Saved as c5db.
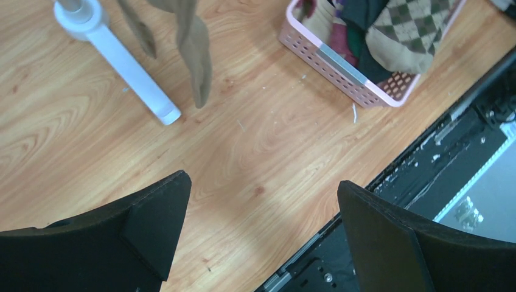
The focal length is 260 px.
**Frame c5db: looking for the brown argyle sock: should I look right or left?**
right

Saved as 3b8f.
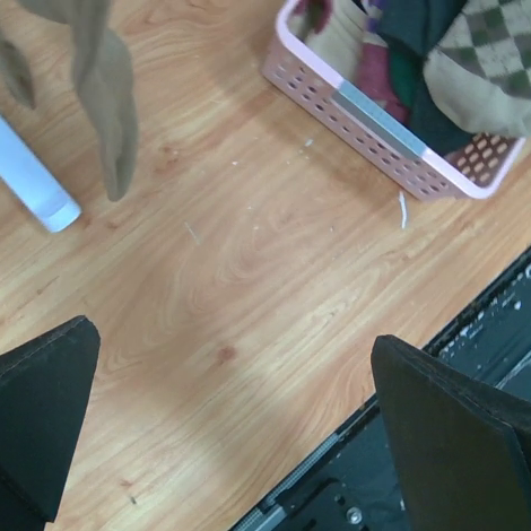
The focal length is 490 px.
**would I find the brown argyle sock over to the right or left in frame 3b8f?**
right

